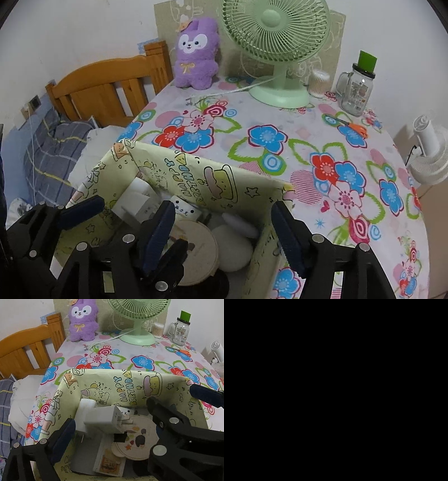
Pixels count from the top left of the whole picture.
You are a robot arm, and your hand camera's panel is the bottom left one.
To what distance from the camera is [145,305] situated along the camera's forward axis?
0.802 feet

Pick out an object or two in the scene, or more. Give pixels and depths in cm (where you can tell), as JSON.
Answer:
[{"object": "wooden headboard", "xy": [18, 351]}, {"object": "purple plush", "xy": [82, 318], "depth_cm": 35.6}, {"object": "cotton-swab tub", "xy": [157, 328], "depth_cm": 43.2}, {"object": "white plug charger", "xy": [103, 421], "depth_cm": 12.5}, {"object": "yellow-green box", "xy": [128, 384], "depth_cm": 15.8}, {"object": "decorated round disc", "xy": [136, 440], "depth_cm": 13.9}]

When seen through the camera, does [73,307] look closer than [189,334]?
Yes

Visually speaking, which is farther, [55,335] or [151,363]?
[55,335]

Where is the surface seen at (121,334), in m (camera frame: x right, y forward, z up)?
(0.041, 0.443, 0.255)

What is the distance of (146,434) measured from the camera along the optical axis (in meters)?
0.14

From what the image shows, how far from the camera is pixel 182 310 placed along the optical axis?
312 millimetres

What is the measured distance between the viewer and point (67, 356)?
0.35 m

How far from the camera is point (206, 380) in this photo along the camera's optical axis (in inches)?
10.79

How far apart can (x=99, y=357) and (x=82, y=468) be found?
307 millimetres

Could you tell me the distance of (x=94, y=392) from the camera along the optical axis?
17.4 centimetres

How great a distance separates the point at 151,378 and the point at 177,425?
0.10m

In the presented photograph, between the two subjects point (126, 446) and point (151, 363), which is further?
point (151, 363)

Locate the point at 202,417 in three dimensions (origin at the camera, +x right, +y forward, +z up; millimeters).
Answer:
(117, 98, -36)

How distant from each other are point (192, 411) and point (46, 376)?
1.212 ft

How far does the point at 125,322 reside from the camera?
0.47 metres

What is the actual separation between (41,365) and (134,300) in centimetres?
63.4

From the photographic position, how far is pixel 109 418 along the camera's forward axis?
123mm
